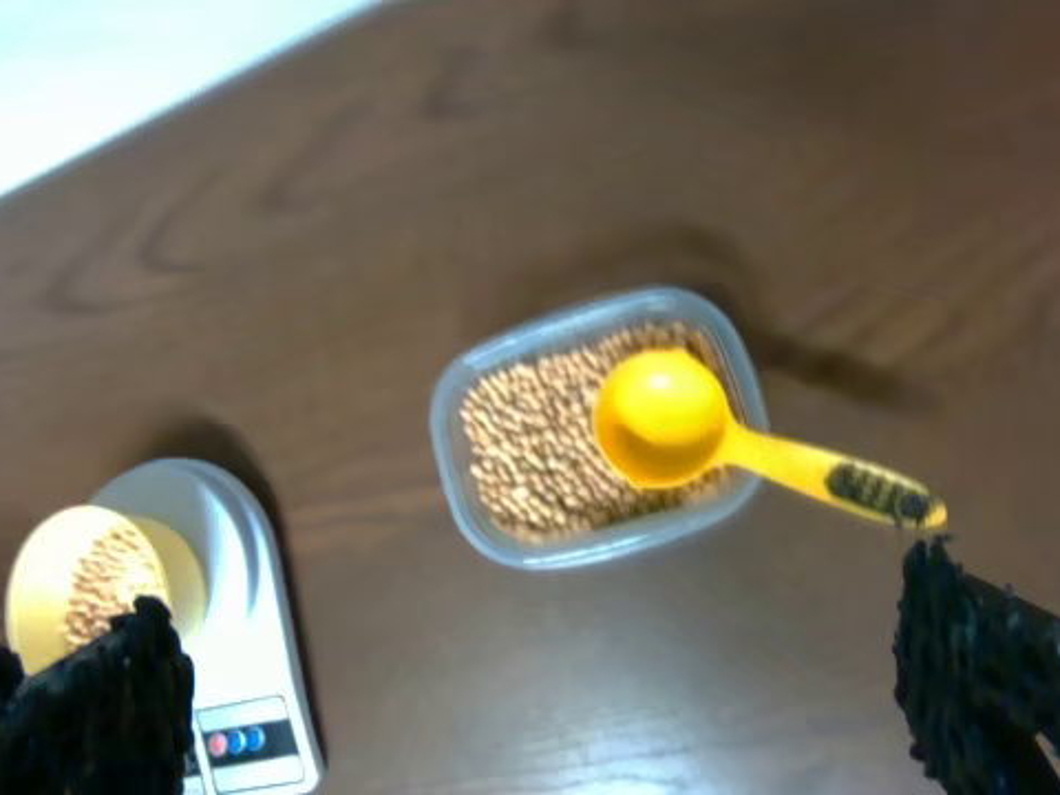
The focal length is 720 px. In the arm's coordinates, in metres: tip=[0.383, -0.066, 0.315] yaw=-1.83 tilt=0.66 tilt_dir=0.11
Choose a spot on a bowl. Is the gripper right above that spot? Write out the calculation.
Bowl: at (564, 330)
Spot straight below the gripper: (676, 553)
Gap right in the picture ≈ -0.048 m
Gap up in the picture ≈ 0.115 m
Picture right, in the arm's axes = (cos(yaw), sin(yaw)) = (cos(-1.83), sin(-1.83)) = (-0.256, -0.967)
Picture up, in the arm's axes = (-sin(yaw), cos(yaw)) = (0.967, -0.256)
Move = gap right × picture right + gap up × picture up = -0.048 × (-0.256, -0.967) + 0.115 × (0.967, -0.256) = (0.123, 0.017) m
Target = tip + move = (0.383, -0.066) + (0.123, 0.017) = (0.506, -0.049) m
Distance to move = √(0.123² + 0.017²) = 0.124 m
Lined up (within 0.02 m)? 0.124 ≥ 0.02, so no
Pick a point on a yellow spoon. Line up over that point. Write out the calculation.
Yellow spoon: at (668, 431)
Spot straight below the gripper: (676, 553)
Gap right in the picture ≈ 0.003 m
Gap up in the picture ≈ 0.061 m
Picture right, in the arm's axes = (cos(yaw), sin(yaw)) = (cos(-1.83), sin(-1.83)) = (-0.256, -0.967)
Picture up, in the arm's axes = (-sin(yaw), cos(yaw)) = (0.967, -0.256)
Move = gap right × picture right + gap up × picture up = 0.003 × (-0.256, -0.967) + 0.061 × (0.967, -0.256) = (0.058, -0.019) m
Target = tip + move = (0.383, -0.066) + (0.058, -0.019) = (0.441, -0.085) m
Distance to move = √(0.058² + (-0.019)²) = 0.061 m
Lined up to begin with (within 0.02 m)? 0.061 ≥ 0.02, so no
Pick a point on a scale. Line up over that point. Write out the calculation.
Scale: at (255, 754)
Spot straight below the gripper: (676, 553)
Gap right in the picture ≈ -0.259 m
Gap up in the picture ≈ -0.127 m
Picture right, in the arm's axes = (cos(yaw), sin(yaw)) = (cos(-1.83), sin(-1.83)) = (-0.256, -0.967)
Picture up, in the arm's axes = (-sin(yaw), cos(yaw)) = (0.967, -0.256)
Move = gap right × picture right + gap up × picture up = -0.259 × (-0.256, -0.967) + (-0.127) × (0.967, -0.256) = (-0.057, 0.283) m
Target = tip + move = (0.383, -0.066) + (-0.057, 0.283) = (0.326, 0.217) m
Distance to move = √((-0.057)² + 0.283²) = 0.289 m
Lined up to begin with (within 0.02 m)? 0.289 ≥ 0.02, so no
